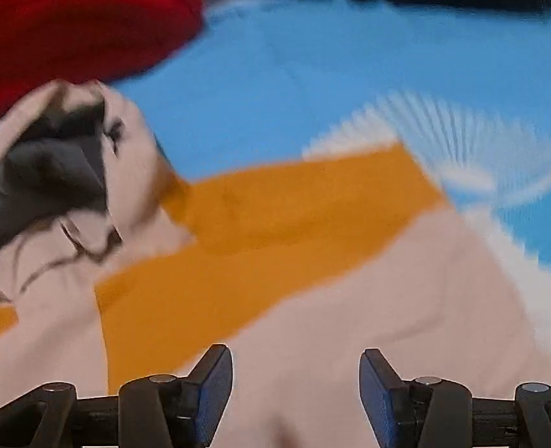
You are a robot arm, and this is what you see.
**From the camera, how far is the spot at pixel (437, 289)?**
About 0.251 metres from the camera.

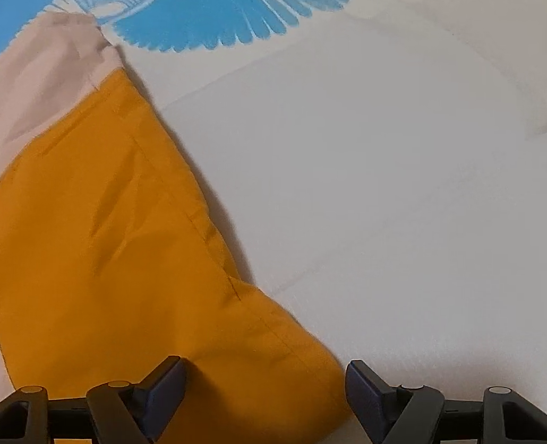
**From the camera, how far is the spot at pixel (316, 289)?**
About 0.191 metres from the camera.

